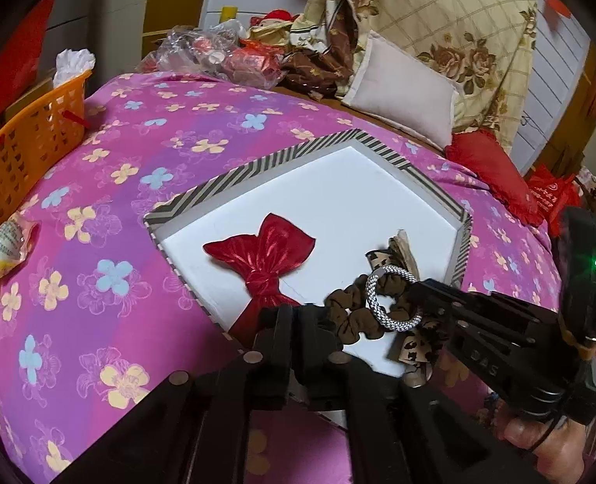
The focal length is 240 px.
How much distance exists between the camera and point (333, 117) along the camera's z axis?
0.460 m

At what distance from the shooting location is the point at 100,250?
0.159 metres

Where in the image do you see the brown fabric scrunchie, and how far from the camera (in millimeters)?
(348,319), 165 millimeters

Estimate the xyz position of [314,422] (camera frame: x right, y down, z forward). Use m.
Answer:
(0.011, 0.121, 0.127)

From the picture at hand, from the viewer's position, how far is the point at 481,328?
10.1cm

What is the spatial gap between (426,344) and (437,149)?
0.737m

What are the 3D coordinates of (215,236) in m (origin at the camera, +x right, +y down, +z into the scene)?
(-0.070, -0.005, 0.197)

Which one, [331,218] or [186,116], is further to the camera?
[186,116]

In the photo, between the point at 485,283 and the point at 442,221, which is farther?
the point at 442,221

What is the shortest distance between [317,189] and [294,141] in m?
0.121

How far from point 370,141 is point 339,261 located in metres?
0.226

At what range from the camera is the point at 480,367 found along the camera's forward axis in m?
0.081

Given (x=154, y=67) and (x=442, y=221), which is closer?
(x=442, y=221)

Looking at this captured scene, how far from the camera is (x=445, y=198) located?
0.988 ft

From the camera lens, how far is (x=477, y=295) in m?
0.155

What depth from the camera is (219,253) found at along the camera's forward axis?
16.1 cm

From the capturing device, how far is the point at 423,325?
6.07 inches

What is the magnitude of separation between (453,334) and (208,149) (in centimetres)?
32.1
